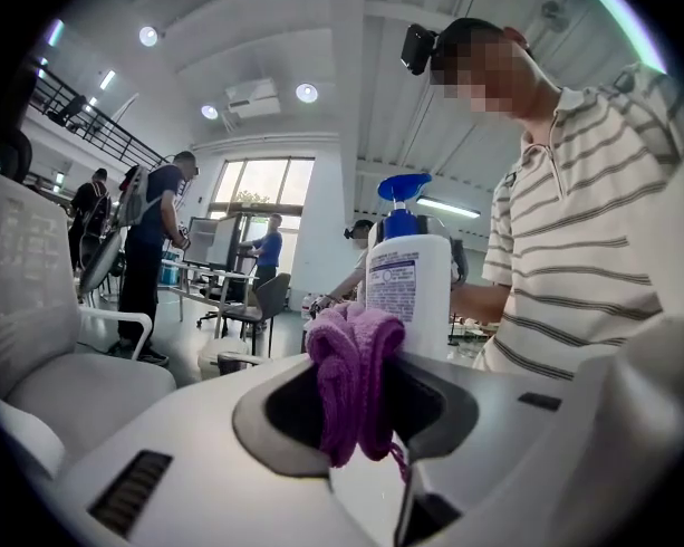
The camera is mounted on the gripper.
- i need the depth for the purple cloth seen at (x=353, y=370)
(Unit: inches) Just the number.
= 3.0
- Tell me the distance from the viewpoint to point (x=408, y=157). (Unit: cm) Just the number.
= 190.5
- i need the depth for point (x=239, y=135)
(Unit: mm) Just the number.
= 3802
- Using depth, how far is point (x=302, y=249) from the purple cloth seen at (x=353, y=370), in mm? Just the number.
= 4114
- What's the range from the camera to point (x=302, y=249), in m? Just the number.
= 4.027
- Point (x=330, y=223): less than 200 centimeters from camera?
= no
